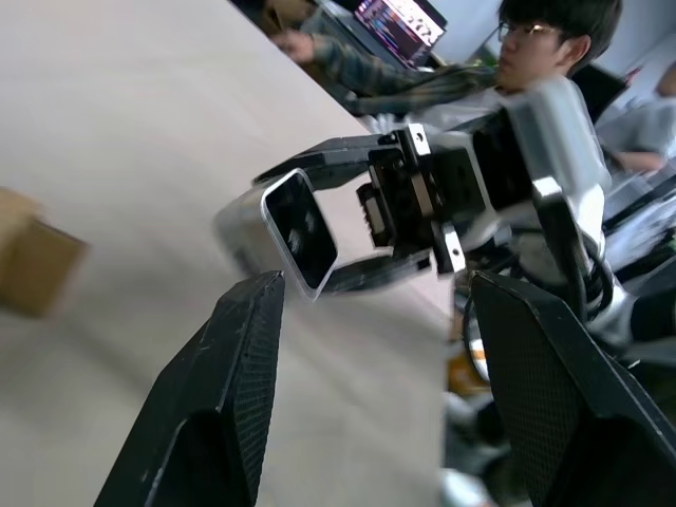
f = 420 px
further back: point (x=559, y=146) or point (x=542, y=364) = point (x=559, y=146)
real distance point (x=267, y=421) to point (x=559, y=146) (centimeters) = 13.8
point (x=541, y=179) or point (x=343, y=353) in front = point (x=541, y=179)
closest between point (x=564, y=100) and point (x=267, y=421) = point (x=267, y=421)
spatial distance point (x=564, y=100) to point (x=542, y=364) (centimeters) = 12.2
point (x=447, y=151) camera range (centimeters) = 19.5
